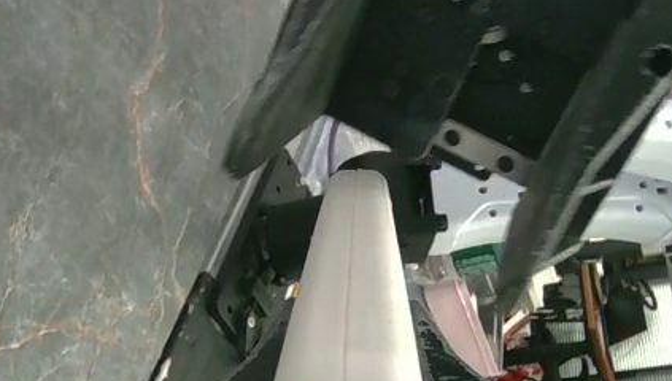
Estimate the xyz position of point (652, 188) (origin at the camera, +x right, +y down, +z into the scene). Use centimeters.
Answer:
(22.5, -0.2, 47.9)

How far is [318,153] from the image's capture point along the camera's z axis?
27.72 inches

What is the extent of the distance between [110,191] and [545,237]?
32.1 cm

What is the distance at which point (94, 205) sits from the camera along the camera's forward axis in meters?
0.406

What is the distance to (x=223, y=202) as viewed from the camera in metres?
0.533

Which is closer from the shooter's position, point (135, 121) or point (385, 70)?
point (385, 70)

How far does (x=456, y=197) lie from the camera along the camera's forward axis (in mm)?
487

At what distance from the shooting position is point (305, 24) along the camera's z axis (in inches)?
6.89

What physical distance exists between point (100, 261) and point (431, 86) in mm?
256

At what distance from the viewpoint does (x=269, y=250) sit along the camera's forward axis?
1.776 feet

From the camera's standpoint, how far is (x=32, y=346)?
343 millimetres

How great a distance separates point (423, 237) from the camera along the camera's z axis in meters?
0.476

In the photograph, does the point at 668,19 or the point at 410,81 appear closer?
the point at 668,19

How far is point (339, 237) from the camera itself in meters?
0.122

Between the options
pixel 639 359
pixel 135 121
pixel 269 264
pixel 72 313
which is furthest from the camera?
pixel 639 359

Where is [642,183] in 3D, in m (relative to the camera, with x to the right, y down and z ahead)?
(0.220, -0.005, 0.483)

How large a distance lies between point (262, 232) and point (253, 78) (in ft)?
0.515

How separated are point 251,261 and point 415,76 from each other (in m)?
0.336

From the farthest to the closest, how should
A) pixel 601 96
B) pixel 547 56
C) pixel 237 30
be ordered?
pixel 237 30, pixel 547 56, pixel 601 96

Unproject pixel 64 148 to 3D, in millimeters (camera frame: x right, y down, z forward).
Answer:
(-154, -23, 397)

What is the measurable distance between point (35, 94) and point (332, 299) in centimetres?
34.0

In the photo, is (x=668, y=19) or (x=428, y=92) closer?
(x=668, y=19)

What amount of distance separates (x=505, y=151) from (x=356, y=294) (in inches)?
5.70
